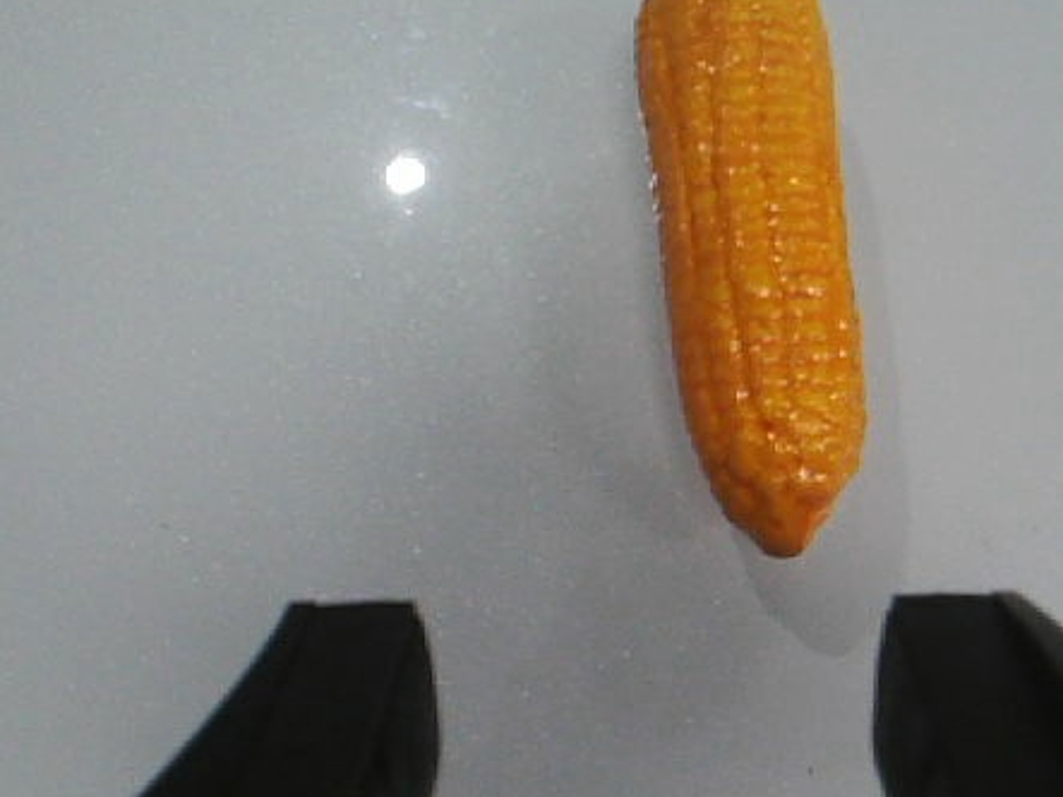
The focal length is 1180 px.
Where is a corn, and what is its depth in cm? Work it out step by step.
Location: (737, 97)
Edge pixels: (666, 264), (844, 241)
Apparent size = √((844 - 666)² + (264 - 241)²) = 179 px
True size ≈ 3.7 cm
Distance from the camera = focal length × true size / apparent size = 1180 × 3.7 / 179 = 24.4 cm
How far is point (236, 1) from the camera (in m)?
0.321
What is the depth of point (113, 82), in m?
0.314
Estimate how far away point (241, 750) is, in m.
0.091
